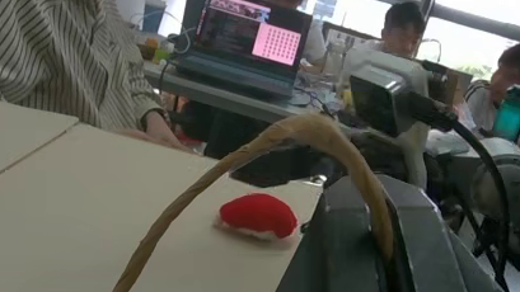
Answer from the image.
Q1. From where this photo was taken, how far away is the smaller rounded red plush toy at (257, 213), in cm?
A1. 53.0 cm or so.

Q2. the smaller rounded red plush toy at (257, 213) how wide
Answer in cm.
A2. Maybe 4.8 cm.

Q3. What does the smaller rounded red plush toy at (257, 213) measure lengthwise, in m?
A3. 0.086 m, roughly.

